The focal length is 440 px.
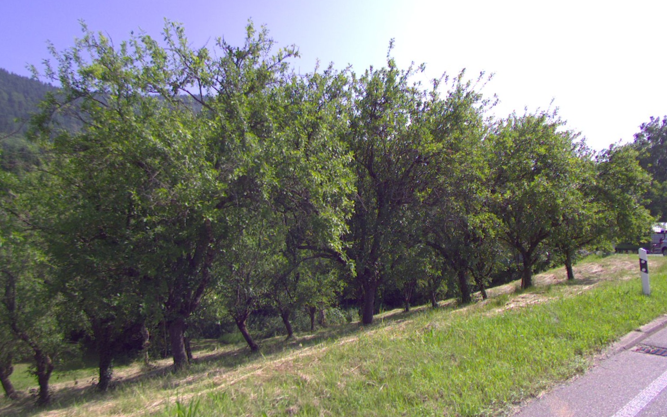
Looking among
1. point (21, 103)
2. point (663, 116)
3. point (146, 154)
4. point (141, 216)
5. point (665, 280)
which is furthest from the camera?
point (663, 116)

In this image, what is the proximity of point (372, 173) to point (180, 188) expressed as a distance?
6.65 metres

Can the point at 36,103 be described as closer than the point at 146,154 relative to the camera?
No

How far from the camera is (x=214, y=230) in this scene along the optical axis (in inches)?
277

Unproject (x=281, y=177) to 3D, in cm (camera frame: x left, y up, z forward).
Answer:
(89, 50, 753)

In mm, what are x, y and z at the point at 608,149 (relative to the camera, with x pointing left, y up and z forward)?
(-10144, 2070, 17113)

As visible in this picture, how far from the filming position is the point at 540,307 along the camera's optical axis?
787cm

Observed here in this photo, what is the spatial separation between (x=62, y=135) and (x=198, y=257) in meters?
2.91

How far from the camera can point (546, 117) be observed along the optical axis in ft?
46.6

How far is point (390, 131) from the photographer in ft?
29.2

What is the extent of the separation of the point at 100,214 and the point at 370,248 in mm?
6724

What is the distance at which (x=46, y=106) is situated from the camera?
291 inches

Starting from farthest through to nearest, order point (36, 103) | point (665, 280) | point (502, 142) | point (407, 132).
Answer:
point (502, 142), point (665, 280), point (407, 132), point (36, 103)

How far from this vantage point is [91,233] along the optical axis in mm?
8373

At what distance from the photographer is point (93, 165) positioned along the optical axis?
763cm

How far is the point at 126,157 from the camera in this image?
21.6 ft

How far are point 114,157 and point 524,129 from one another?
1154 cm

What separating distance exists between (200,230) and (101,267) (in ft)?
6.88

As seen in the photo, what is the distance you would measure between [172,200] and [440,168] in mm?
7196

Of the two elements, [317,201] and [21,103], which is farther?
[317,201]

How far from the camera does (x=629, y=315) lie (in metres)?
7.24

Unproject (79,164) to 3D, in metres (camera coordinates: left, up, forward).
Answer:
(4.82, 0.80, 8.25)

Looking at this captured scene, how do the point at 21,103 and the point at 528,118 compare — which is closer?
the point at 21,103
